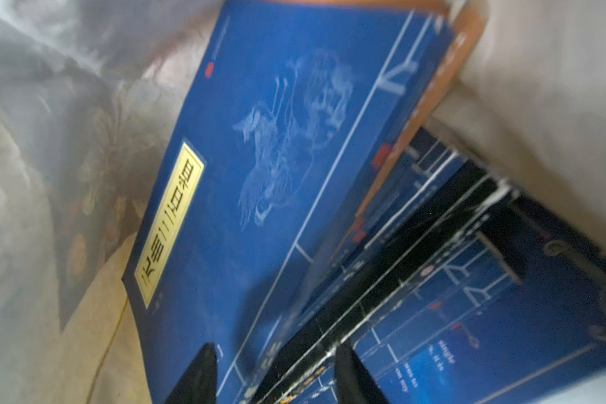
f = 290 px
(1) Which way, left or right in the camera's view, would the labelled book at x=276, y=148 move if kicked on the side turned away from the dark-edged book at x=388, y=288?
Solution: right
(2) Suppose the picture is reflected across a vertical line. Would the labelled book at x=276, y=148 then sit to the right or left of the dark-edged book at x=388, y=288?
Solution: right
